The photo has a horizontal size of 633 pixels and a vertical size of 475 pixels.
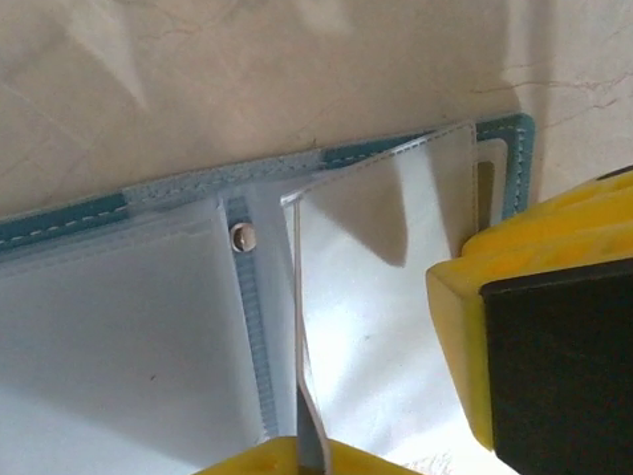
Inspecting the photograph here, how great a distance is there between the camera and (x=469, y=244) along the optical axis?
0.441 feet

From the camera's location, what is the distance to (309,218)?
119mm

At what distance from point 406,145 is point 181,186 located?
0.053 metres

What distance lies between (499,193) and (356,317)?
5.0 centimetres

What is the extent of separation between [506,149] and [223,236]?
0.246 feet

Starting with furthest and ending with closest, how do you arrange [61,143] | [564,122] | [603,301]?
[564,122] > [61,143] > [603,301]

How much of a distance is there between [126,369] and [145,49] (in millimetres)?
69

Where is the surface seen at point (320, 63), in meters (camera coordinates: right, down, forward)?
(0.001, -0.036, 0.109)

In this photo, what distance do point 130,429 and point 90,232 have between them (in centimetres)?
5.1

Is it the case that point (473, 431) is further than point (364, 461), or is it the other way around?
point (473, 431)

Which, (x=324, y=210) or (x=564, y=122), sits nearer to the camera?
(x=324, y=210)

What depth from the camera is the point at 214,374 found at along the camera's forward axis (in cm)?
12.5

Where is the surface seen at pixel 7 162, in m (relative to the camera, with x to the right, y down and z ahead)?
(-0.056, -0.014, 0.093)

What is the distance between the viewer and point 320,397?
0.138 meters

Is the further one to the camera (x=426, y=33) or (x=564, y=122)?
(x=564, y=122)

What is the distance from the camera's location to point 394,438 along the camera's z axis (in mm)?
157

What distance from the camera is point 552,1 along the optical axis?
0.412ft

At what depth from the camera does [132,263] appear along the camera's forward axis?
0.109m

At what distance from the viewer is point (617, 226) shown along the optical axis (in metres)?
0.090

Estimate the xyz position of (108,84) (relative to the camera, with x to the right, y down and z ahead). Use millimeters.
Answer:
(-38, -28, 95)

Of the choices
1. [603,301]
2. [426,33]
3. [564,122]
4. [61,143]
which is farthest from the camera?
[564,122]

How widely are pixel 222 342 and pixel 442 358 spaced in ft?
0.218

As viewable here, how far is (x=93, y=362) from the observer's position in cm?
11.3
